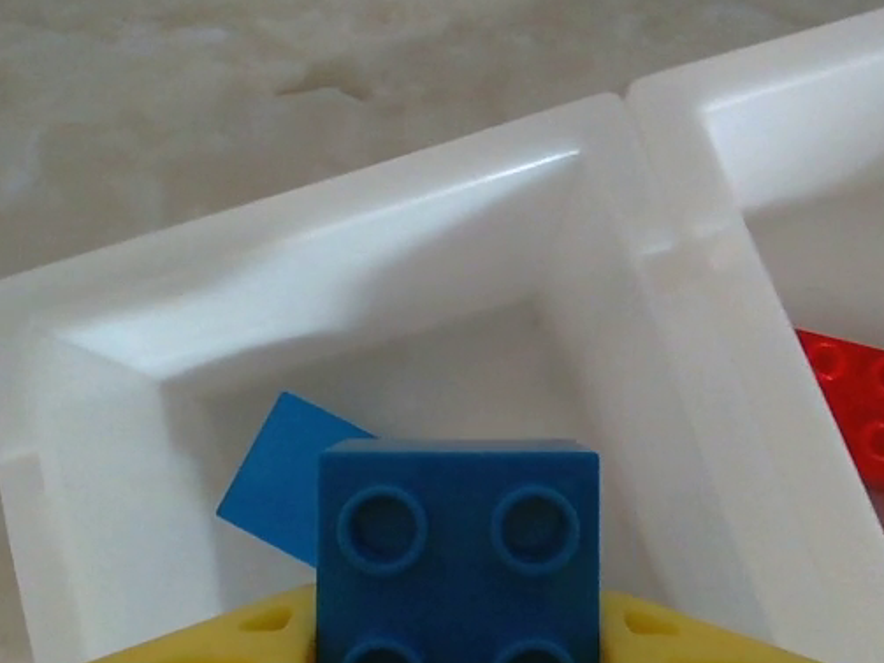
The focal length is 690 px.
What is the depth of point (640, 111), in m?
0.120
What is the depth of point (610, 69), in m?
0.211
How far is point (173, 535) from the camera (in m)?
0.153
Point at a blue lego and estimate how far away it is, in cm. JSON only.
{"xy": [457, 577], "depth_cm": 7.6}
